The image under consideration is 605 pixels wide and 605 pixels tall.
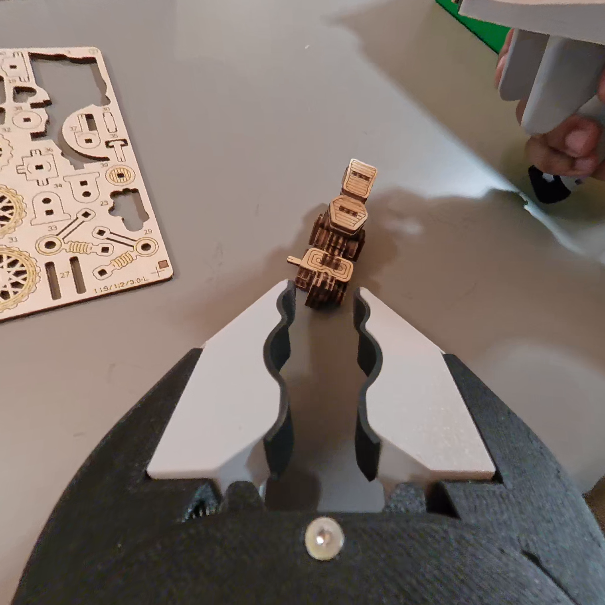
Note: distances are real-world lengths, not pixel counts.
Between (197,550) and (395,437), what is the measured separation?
0.136 ft

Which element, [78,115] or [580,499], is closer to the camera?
[580,499]

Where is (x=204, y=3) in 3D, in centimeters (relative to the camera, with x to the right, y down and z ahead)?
(-7.1, -22.3, 26.1)

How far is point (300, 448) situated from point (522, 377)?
0.443 feet

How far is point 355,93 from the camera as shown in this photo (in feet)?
0.82

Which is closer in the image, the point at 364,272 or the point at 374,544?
the point at 374,544

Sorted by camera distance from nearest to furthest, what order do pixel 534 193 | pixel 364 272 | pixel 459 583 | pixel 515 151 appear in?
pixel 459 583 → pixel 364 272 → pixel 534 193 → pixel 515 151

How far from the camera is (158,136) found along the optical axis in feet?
0.67

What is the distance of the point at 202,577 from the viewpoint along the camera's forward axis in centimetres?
4.5

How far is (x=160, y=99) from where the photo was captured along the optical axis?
0.21 metres

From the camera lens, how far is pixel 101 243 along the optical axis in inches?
6.66

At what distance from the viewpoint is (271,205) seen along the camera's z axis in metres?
0.20

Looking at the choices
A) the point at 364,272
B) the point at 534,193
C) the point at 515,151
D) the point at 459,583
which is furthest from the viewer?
the point at 515,151

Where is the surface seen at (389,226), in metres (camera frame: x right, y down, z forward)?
(0.056, -0.048, 0.205)

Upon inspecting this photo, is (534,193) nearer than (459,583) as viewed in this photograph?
No

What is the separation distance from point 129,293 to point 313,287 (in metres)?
0.09

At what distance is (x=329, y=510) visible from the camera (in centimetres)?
13.6

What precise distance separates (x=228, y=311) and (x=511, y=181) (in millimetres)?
233

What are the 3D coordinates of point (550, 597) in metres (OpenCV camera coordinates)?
(0.034, 0.041, 0.039)

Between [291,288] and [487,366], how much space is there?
12.6 cm

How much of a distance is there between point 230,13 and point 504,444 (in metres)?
0.33

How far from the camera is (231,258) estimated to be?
17.9 centimetres

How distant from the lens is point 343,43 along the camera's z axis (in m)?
0.27
